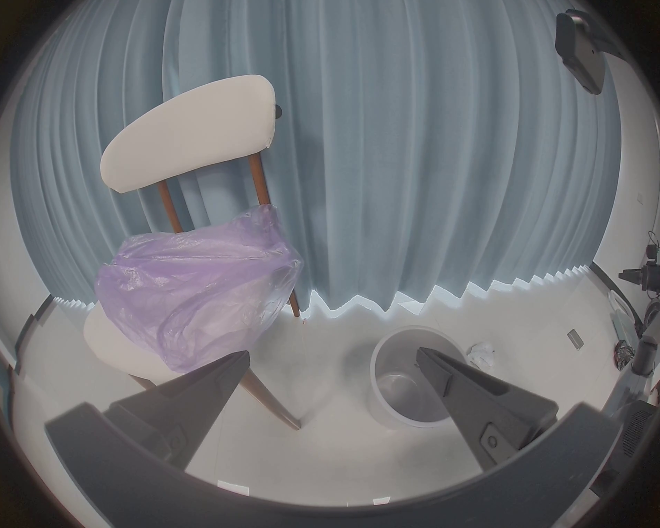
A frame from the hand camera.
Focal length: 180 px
(1) Work out how far pixel <327, 206> is from the camera's viewpoint.
Solution: 469 mm
(2) How much distance separates the camera from pixel <338, 131>?
Solution: 379 mm
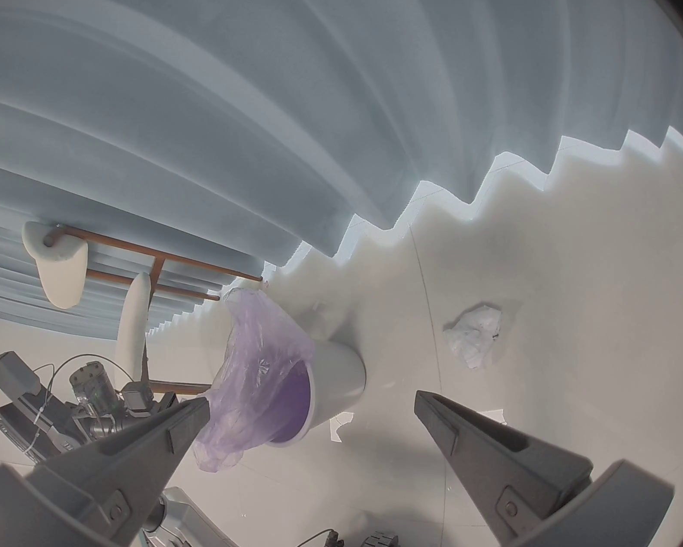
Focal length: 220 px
(3) Work out how far pixel <267, 174> is from the camera's viewpoint.
Solution: 403 mm
(4) How much distance separates the camera from pixel <379, 426>?
Solution: 465 mm
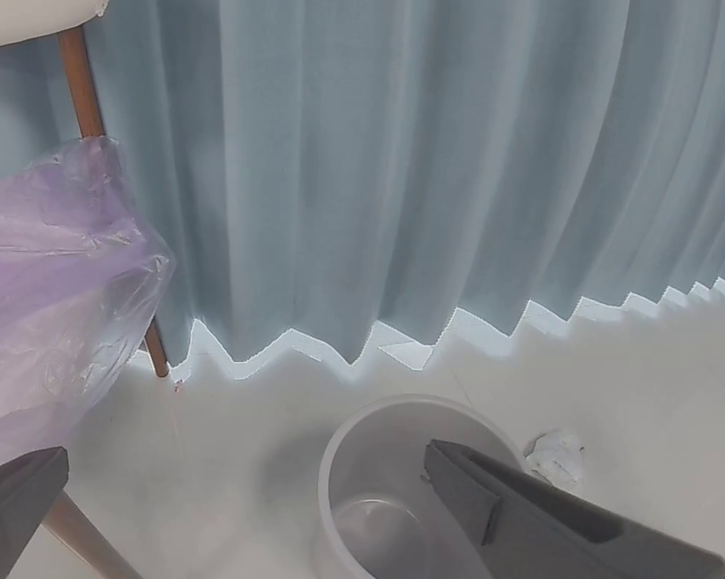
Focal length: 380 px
(5) Work out how far pixel <41, 106> is from the camera's viewpoint.
Solution: 361 mm
(6) How much distance separates the camera from pixel <133, 266>?
Solution: 194 mm
